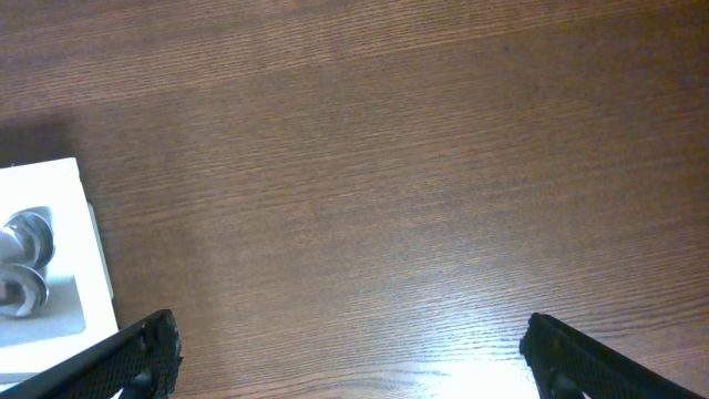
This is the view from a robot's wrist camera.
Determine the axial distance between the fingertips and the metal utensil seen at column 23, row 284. That'd be 127 mm.
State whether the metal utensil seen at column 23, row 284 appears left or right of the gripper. Left, that's it.
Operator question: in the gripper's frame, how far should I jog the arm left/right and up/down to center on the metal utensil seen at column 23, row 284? Go 229 mm to the left and 86 mm down.
